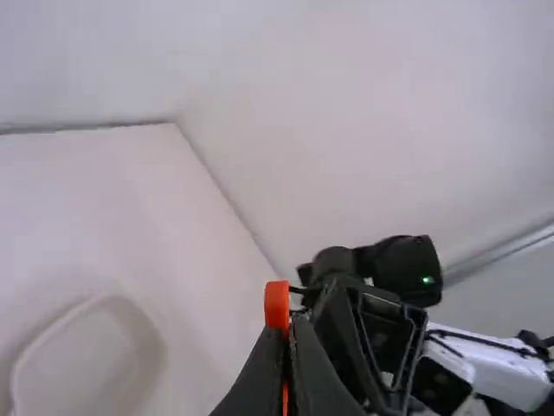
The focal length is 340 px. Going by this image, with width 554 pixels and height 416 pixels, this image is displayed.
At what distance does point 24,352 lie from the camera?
334 mm

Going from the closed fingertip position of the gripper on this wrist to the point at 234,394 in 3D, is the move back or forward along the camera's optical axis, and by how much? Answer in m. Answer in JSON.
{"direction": "back", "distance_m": 0.038}

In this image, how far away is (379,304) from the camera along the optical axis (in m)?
0.226

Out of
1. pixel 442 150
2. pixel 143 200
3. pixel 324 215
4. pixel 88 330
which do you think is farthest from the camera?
pixel 324 215

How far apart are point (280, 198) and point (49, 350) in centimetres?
67.9

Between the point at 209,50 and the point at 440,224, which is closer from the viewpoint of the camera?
the point at 209,50

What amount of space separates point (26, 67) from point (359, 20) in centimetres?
68.7

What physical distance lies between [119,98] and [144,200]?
0.655 feet

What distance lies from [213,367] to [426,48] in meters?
0.833

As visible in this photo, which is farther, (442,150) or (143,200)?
(442,150)

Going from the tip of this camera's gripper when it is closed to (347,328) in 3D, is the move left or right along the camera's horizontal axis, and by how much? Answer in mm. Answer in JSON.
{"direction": "right", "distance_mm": 38}

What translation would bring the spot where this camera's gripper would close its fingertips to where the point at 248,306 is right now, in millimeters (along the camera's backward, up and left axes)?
(-714, -193, 88)

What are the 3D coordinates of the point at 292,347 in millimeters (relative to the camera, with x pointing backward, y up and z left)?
(-77, -31, -2)

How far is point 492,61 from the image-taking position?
77.6 cm

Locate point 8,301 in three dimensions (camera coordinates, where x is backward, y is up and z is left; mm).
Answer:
(-379, -102, 313)

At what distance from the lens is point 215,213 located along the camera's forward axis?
35.68 inches

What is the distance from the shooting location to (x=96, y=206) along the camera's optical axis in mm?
562

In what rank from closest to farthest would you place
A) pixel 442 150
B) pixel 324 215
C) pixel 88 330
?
pixel 88 330 < pixel 442 150 < pixel 324 215

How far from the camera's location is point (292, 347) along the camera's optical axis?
76 millimetres

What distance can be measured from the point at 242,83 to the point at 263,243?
1.502 feet

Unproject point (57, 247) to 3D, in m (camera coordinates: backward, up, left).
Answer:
(-0.464, -0.050, 0.314)

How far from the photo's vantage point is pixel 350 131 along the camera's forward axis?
0.885 m

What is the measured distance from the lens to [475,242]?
0.915m

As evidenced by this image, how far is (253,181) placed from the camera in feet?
3.215

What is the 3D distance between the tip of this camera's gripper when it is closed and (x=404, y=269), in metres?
0.252

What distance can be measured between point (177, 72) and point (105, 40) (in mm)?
244

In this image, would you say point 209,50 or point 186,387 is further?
point 209,50
